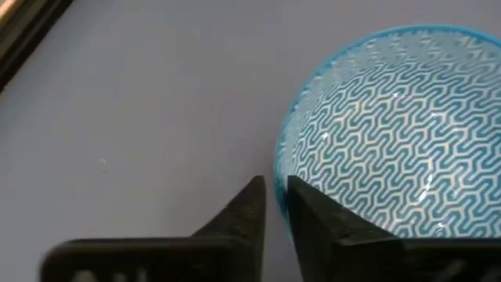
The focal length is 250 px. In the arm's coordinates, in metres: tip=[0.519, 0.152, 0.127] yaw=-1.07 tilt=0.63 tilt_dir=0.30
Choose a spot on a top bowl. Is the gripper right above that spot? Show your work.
Top bowl: pixel (390, 138)
Spot straight below the gripper: (246, 200)
Gap right in the image ≈ 0.051 m
Gap up in the image ≈ 0.022 m
Image right, in the arm's axes = (cos(yaw), sin(yaw)) = (cos(-1.07), sin(-1.07)) = (0.480, -0.877)
Image up, in the arm's axes = (-sin(yaw), cos(yaw)) = (0.877, 0.480)
Move = gap right · image right + gap up · image up = 0.051 · (0.480, -0.877) + 0.022 · (0.877, 0.480) = (0.044, -0.034) m
New position = tip + move = (0.519, 0.152) + (0.044, -0.034) = (0.563, 0.118) m
Distance to move = √(0.044² + (-0.034)²) = 0.056 m
Lined up (within 0.02 m)? 0.056 ≥ 0.02, so no
